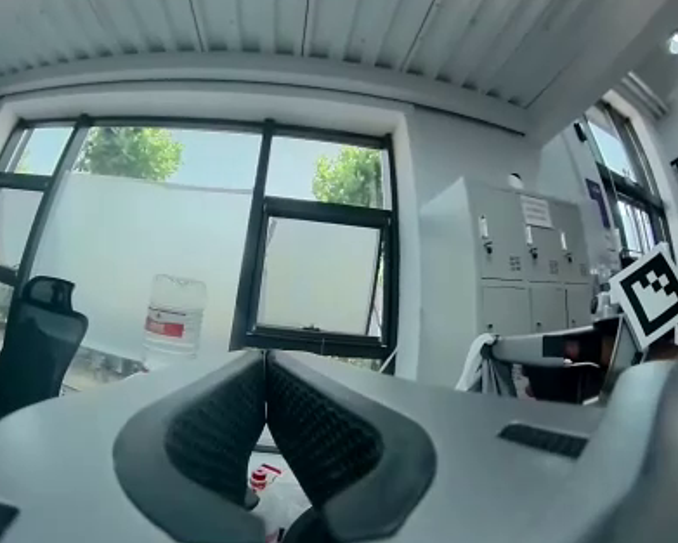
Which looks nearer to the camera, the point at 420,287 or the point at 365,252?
the point at 420,287

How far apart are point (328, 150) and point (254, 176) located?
2.233 ft

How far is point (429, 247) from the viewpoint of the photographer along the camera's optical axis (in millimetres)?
1586

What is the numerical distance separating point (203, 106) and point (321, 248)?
1.52 m

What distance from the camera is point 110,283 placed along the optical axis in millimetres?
1467

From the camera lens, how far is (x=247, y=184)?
1.84 metres

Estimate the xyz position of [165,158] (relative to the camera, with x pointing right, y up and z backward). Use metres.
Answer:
(-1.409, 0.922, -1.710)

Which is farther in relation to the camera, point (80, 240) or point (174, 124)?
point (174, 124)

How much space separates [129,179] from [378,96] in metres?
2.17

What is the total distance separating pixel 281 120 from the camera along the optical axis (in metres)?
1.91

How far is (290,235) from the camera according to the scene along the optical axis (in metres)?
1.88

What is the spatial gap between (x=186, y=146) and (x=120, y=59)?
1003 millimetres

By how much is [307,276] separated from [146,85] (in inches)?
79.88

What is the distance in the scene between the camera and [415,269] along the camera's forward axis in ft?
5.56

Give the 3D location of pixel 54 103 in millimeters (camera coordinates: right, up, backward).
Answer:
(-2581, 1524, -1183)

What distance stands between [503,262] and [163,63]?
261.1 centimetres

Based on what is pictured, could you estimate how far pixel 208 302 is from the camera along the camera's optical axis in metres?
1.65

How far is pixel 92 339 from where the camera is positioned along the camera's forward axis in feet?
4.57

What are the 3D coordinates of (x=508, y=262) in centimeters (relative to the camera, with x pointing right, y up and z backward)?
(83.5, 2.0, -125.8)

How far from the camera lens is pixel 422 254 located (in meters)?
1.66
